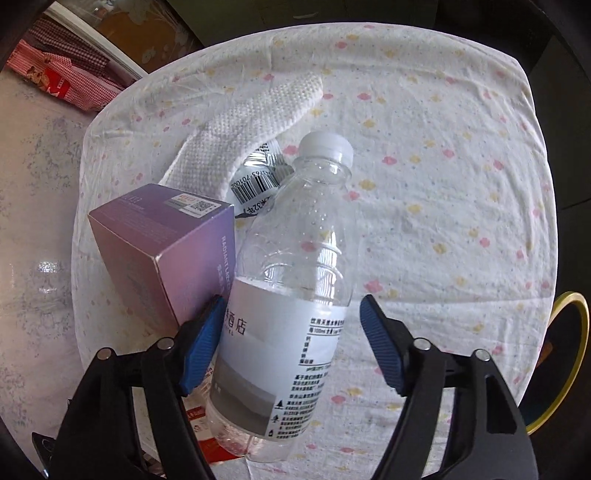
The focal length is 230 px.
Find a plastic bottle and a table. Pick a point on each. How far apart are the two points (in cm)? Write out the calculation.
Plastic bottle: pixel (292, 295), depth ≈ 8.1 cm
Table: pixel (443, 184), depth ≈ 12.4 cm
Gap across the image ≈ 11.7 cm
Depth gap = 12.4 - 8.1 = 4.3 cm
Straight-line distance = sqrt(gap across the image^2 + depth gap^2) = sqrt(11.7^2 + 4.3^2) = 12.5 cm
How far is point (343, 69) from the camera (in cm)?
14.5
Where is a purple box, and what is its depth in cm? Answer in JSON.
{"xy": [163, 254], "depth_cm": 7.6}
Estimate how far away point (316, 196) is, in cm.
10.3
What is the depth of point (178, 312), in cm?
9.0
